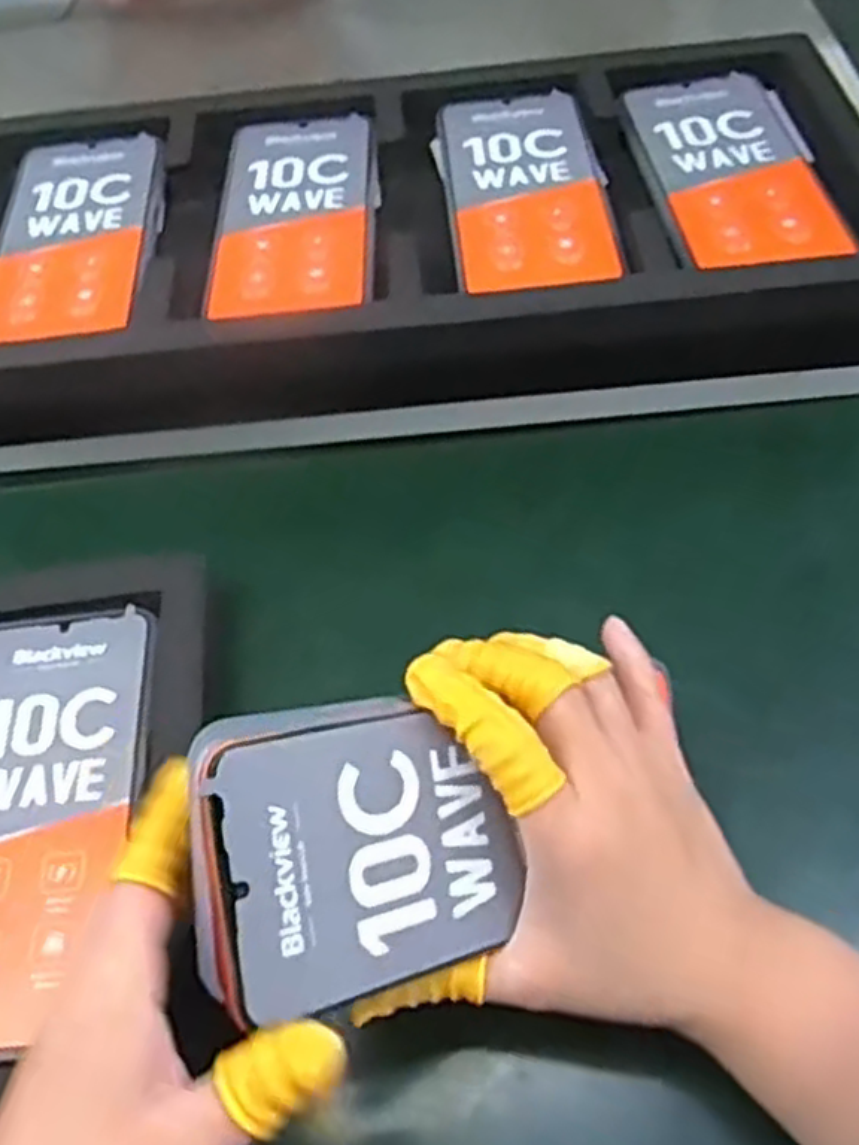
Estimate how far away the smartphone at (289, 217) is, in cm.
49.7
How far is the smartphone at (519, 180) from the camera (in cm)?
49.5
